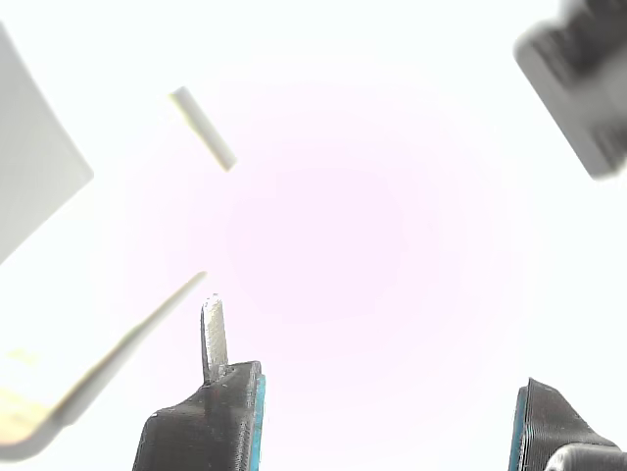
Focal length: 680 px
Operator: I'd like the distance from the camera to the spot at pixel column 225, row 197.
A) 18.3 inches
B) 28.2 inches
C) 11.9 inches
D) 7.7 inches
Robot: C)
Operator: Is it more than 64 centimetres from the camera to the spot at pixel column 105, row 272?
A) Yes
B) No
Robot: B)
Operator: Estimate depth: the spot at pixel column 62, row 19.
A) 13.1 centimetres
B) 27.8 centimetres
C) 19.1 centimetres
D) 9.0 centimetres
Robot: B)
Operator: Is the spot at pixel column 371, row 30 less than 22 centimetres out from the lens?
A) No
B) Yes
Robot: A)
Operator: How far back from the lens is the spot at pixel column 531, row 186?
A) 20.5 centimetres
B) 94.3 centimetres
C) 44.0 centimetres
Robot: C)
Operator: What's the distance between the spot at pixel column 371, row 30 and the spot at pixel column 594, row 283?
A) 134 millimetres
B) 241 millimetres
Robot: B)
